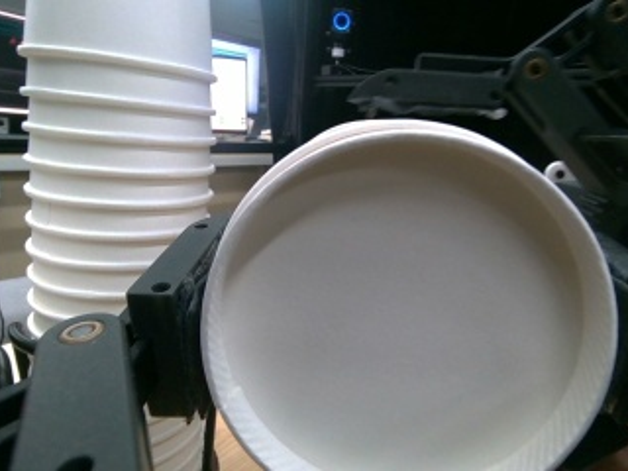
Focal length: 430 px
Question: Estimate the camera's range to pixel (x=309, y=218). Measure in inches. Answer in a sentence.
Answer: Along the camera's viewing axis, pixel (x=309, y=218) is 3.2 inches out.

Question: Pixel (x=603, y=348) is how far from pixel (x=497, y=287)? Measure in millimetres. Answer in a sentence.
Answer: Going straight from pixel (x=497, y=287) to pixel (x=603, y=348) covers 20 millimetres.

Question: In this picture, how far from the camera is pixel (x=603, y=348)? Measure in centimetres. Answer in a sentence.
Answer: Pixel (x=603, y=348) is at a depth of 7.2 centimetres.

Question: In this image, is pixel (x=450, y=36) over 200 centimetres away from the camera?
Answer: no

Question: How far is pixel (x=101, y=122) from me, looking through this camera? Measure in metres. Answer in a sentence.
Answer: The depth of pixel (x=101, y=122) is 0.178 metres.

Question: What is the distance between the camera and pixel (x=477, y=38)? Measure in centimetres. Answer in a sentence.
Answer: Seen from the camera, pixel (x=477, y=38) lies at a depth of 121.1 centimetres.

